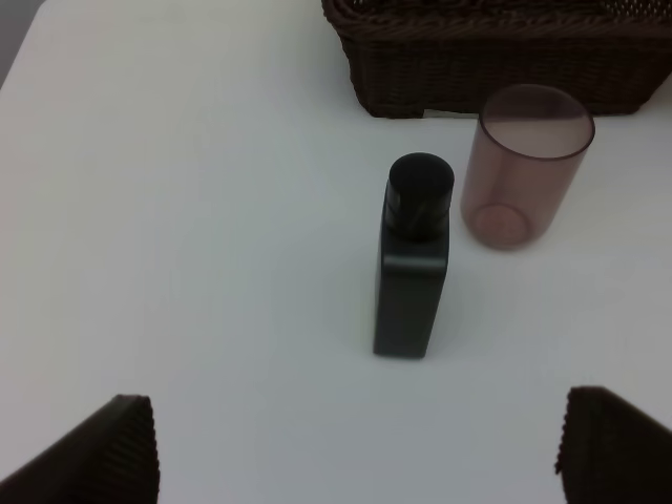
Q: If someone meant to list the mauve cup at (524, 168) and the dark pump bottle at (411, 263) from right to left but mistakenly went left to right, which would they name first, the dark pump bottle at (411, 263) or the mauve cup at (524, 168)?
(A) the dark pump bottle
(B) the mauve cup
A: A
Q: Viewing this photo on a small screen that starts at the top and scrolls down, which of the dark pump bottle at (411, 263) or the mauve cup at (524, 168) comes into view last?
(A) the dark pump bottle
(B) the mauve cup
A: A
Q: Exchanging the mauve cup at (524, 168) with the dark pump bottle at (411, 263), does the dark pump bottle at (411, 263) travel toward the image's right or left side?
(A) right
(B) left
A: A
